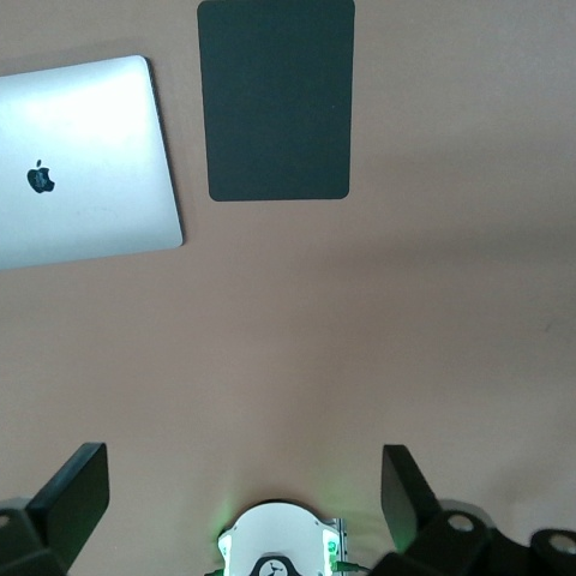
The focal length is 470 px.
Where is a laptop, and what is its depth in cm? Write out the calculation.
Pixel: (36, 168)
Edge pixels: (18, 75), (47, 263)
Size in the image = sqrt((47 - 18)^2 + (263 - 75)^2) = 190 px
Real size ≈ 21.5 cm
Distance from the camera = focal length * real size / size in the image = 470 * 21.5 / 190 = 53.2 cm
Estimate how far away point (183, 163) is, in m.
0.540
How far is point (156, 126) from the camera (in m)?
0.514
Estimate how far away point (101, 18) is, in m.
0.489
